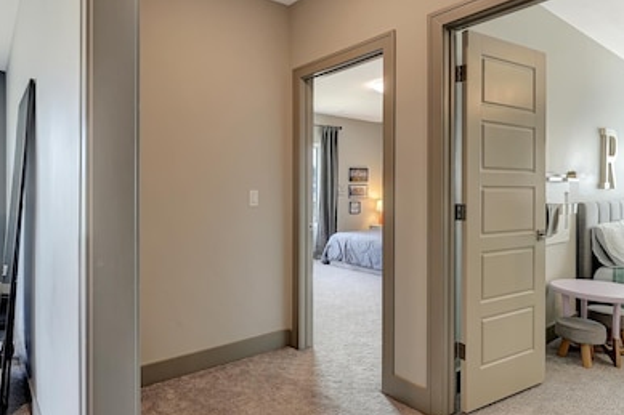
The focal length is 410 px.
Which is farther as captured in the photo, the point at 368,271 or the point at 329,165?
the point at 329,165

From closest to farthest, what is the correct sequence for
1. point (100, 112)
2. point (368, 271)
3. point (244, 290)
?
1. point (100, 112)
2. point (244, 290)
3. point (368, 271)

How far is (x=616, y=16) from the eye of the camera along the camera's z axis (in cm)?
350

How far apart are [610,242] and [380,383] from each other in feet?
8.43

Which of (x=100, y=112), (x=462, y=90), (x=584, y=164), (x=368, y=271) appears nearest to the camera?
(x=100, y=112)

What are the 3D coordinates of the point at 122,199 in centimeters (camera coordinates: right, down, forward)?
(-52, -2, 107)

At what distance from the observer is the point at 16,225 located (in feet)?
6.95

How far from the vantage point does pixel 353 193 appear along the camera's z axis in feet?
27.6

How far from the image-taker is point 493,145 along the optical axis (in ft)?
7.98

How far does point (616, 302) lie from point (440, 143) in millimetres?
1879

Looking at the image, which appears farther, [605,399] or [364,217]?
[364,217]

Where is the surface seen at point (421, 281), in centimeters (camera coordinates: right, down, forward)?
(58, 41, 234)

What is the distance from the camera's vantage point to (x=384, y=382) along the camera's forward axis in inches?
99.5

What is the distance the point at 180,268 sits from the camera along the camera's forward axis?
266 cm

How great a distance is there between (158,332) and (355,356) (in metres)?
1.45

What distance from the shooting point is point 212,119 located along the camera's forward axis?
110 inches

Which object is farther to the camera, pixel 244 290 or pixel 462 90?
pixel 244 290

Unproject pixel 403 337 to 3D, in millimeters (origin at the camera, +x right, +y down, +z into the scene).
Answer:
(506, 748, 2430)

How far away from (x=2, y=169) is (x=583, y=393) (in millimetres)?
5848

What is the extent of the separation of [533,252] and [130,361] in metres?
2.43

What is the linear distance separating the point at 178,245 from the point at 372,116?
608 centimetres

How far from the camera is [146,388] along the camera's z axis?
2450 millimetres

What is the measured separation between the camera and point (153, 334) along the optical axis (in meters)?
2.54
